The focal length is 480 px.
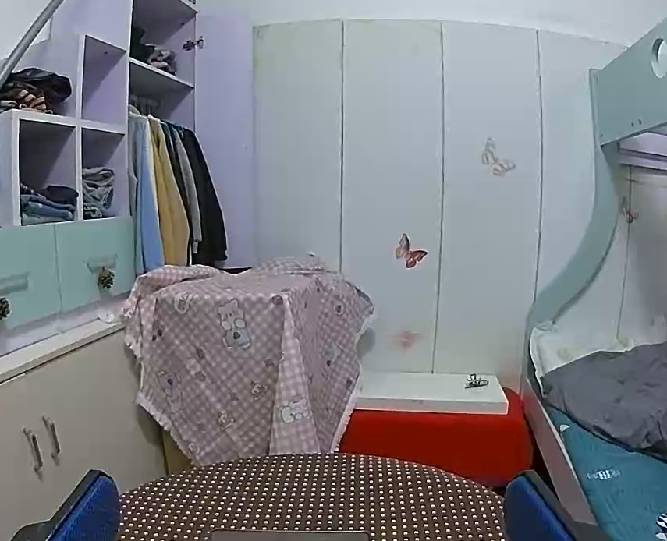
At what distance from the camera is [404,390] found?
5.684 ft

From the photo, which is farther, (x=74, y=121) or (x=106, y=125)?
(x=106, y=125)

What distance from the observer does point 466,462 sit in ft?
5.161

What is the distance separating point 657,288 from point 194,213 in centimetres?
185.5

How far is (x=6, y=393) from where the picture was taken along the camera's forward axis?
2.623 ft

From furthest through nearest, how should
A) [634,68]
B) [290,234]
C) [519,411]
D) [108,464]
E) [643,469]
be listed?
[290,234] → [519,411] → [634,68] → [108,464] → [643,469]

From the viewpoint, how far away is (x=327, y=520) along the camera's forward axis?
487mm

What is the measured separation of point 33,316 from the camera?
1.014 meters

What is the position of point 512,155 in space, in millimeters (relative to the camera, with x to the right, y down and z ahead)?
(697, -465, 1768)

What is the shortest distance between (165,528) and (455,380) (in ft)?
4.965

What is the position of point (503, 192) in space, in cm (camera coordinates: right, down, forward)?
(65.9, -31.6, 179.2)

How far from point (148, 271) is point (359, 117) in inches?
39.41

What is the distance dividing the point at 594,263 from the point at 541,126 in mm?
573

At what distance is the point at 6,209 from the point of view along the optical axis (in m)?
0.954

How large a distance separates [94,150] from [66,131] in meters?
0.212

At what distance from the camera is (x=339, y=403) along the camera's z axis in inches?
62.78

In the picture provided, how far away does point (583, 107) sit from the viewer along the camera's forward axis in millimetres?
1687

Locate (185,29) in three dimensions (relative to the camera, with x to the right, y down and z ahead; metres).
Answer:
(-0.611, -1.060, 1.829)

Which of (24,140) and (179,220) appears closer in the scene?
(24,140)

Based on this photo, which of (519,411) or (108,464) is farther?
(519,411)

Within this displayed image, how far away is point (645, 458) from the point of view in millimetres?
1028

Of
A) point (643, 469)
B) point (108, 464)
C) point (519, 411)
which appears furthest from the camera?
point (519, 411)

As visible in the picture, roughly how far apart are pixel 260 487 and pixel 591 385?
4.075ft
